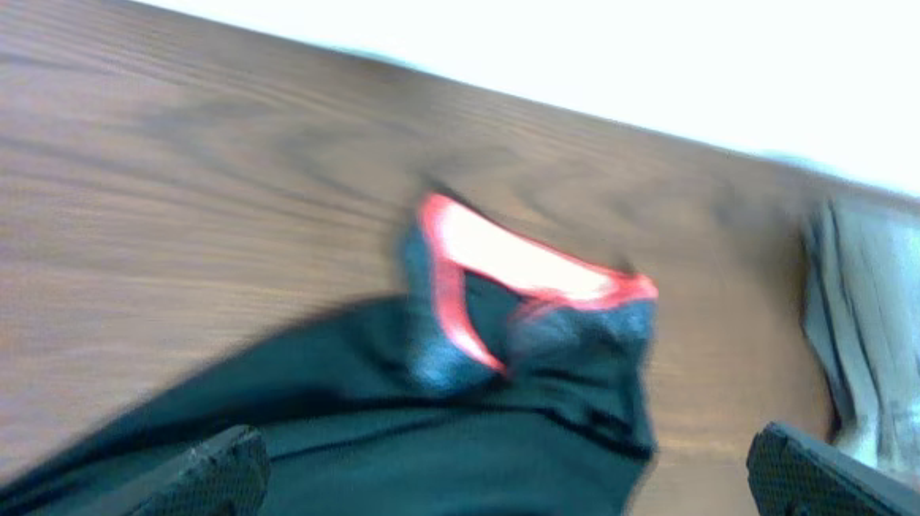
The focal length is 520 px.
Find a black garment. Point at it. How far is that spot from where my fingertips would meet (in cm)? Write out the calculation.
Where the fingertips would meet: pixel (505, 451), depth ~ 9.5 cm
Black garment: pixel (501, 467), depth ~ 40.5 cm
Forward = object depth - fingertip depth = 40.5 - 9.5 = 31.0 cm
Right of the fingertips ~ -0.7 cm
Down from the fingertips ~ 12.2 cm
Distance = sqrt(forward**2 + right**2 + down**2) = sqrt(31.0**2 + (-0.7)**2 + 12.2**2) = 33.3 cm
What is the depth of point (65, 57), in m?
0.36
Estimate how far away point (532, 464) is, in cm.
41.5
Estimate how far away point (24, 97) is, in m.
0.34
